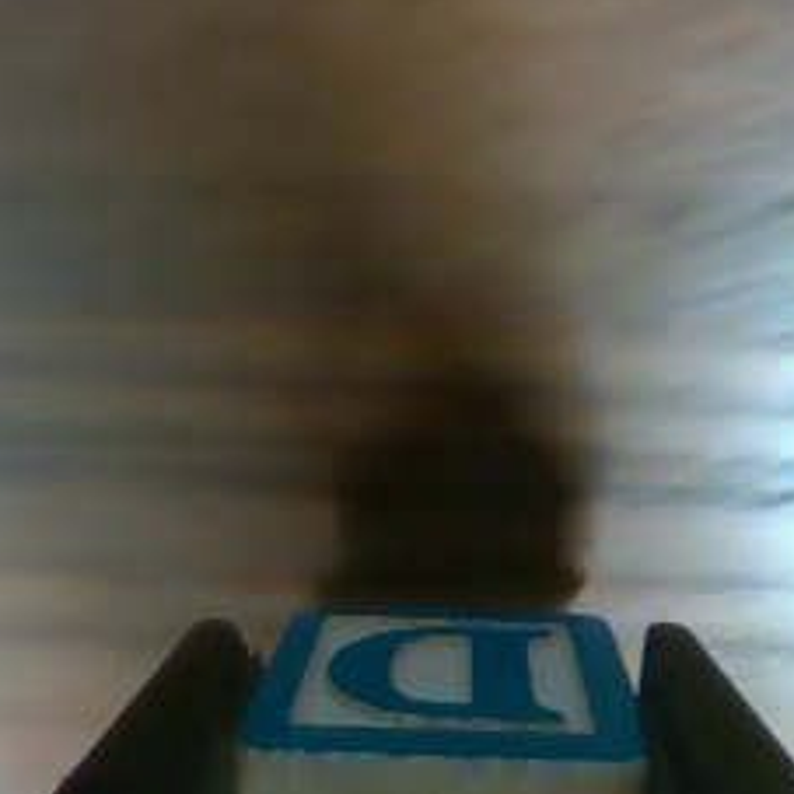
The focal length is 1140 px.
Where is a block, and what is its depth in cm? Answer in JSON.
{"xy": [438, 781], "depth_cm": 7.4}
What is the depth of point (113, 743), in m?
0.071
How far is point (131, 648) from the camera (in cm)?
10.9
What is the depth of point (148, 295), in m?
0.090
